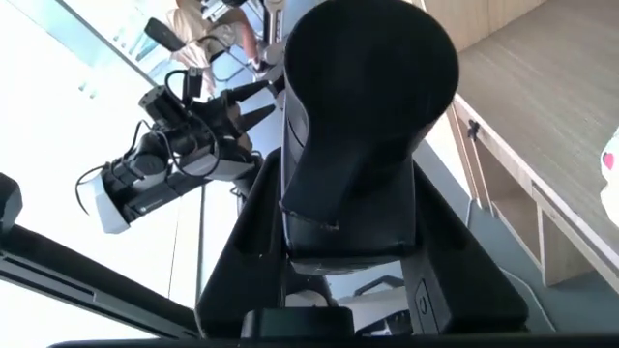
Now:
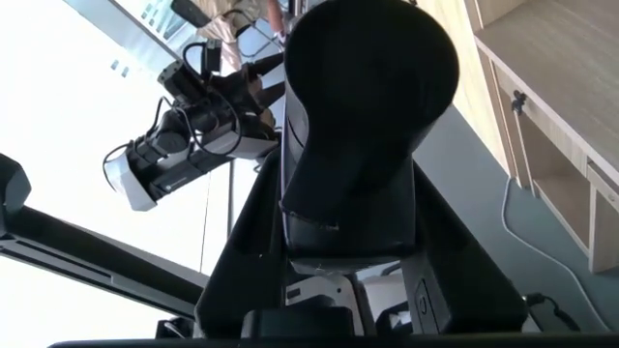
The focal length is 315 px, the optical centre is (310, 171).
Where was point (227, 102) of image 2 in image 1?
[207, 126]
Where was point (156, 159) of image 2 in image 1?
[132, 180]
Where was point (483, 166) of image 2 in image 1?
[447, 189]
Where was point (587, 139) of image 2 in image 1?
[530, 164]
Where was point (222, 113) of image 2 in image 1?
[202, 137]
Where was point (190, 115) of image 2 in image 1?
[169, 138]
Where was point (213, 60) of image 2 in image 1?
[194, 87]
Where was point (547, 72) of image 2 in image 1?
[496, 104]
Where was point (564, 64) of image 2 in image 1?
[509, 98]
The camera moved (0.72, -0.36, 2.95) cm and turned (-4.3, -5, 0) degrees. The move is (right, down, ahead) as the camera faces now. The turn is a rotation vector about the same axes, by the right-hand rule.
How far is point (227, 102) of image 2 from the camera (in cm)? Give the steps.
Match in image 1: (207, 126)
Lens distortion: small
Without the rotation = (207, 126) rotated by (4.3, 5, 0) degrees = (236, 103)
Disparity in x = 236 - 227 = 9 px, too small to triangulate
Depth: about 56.0 cm
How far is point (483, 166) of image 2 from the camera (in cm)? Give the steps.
Match in image 1: (447, 189)
Lens distortion: small
Without the rotation = (447, 189) rotated by (4.3, 5, 0) degrees = (481, 166)
Disparity in x = 481 - 483 = -2 px, too small to triangulate
Depth: about 125.4 cm
